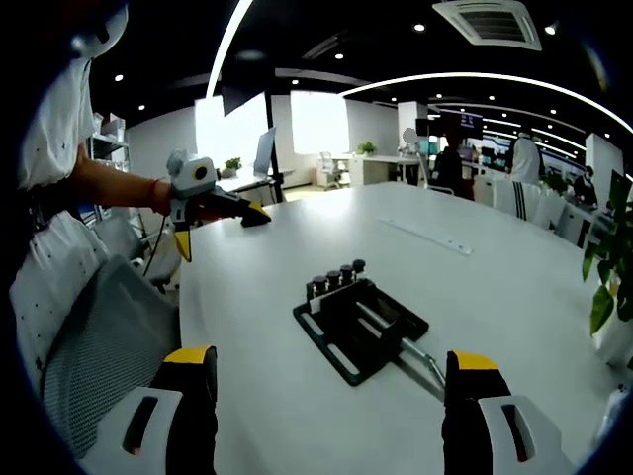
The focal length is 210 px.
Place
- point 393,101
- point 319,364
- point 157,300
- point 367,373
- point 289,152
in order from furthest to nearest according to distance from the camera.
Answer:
point 393,101 > point 289,152 > point 157,300 > point 319,364 > point 367,373

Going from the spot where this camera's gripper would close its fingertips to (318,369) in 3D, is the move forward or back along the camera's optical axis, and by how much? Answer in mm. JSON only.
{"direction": "forward", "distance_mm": 95}

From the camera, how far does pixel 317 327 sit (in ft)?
0.913

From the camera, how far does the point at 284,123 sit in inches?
158.87

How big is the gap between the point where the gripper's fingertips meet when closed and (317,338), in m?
0.140

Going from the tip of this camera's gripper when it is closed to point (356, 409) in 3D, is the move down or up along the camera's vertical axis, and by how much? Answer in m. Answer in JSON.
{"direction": "down", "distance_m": 0.098}

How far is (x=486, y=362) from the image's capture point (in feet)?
0.231

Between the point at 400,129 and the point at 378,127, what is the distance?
0.663 metres

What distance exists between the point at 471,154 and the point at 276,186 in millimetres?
2665

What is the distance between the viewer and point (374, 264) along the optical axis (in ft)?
1.359

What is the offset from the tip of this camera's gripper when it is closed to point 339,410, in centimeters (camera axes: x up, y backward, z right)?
(-9.9, -4.8, 0.9)

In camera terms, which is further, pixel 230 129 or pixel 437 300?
pixel 230 129

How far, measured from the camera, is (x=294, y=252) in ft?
1.576

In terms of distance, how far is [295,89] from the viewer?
376.3 centimetres

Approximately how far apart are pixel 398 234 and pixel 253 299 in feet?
1.299

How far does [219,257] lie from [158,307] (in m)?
0.225

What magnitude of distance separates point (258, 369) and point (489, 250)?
56.5 cm

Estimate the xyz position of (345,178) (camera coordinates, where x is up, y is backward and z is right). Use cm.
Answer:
(176.0, -469.4, 43.9)

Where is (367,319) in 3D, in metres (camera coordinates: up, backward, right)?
(-0.081, -0.250, 0.050)

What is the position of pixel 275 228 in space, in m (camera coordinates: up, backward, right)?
(0.079, -0.625, -0.156)

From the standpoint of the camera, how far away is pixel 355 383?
0.196 m

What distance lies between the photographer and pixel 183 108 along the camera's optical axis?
103.60 inches

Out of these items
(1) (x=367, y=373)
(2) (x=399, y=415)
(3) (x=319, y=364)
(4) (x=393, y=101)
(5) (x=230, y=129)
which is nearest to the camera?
(2) (x=399, y=415)

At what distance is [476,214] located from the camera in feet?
2.201

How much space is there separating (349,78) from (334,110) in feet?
3.733

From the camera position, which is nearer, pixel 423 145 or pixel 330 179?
pixel 423 145

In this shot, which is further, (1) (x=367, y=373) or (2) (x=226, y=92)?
(2) (x=226, y=92)
